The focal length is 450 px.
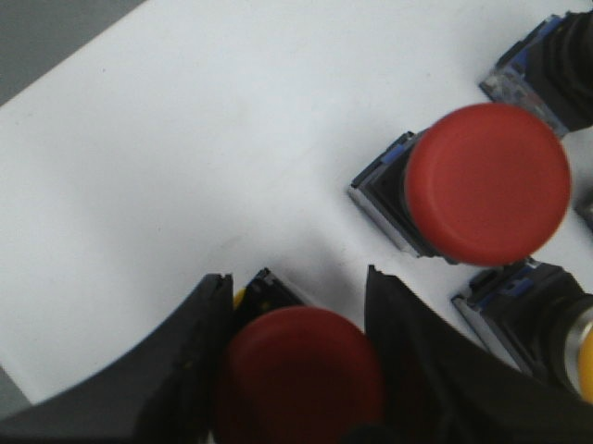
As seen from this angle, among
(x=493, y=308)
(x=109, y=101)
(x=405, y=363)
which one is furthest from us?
(x=109, y=101)

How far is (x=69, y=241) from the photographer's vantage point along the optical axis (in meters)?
0.17

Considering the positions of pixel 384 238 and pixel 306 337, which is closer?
pixel 306 337

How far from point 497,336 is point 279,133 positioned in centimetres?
10.6

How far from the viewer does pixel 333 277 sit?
7.00 inches

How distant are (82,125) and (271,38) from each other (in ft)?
0.26

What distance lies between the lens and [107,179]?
0.17 meters

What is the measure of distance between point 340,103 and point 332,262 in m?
0.06

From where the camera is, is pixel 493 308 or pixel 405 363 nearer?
pixel 405 363

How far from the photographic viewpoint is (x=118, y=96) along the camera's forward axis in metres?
0.18

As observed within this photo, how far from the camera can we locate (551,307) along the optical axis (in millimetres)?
136

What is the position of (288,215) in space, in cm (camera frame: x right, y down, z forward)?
(-0.3, 0.5, 17.8)

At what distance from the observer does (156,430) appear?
0.06m

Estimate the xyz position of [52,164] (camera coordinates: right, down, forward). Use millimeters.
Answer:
(-93, -14, 173)

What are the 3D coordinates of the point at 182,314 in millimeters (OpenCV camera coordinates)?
(-24, 24, 97)

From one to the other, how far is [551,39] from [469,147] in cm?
7.2

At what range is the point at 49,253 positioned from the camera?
0.564 feet

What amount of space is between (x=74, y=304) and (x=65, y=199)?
0.04 meters

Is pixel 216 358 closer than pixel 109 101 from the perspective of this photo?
Yes

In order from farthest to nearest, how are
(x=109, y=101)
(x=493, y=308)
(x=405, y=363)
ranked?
(x=109, y=101) → (x=493, y=308) → (x=405, y=363)

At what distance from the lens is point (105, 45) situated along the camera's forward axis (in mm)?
176

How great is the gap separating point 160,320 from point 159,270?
0.74 inches

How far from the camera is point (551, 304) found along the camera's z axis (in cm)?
13.7
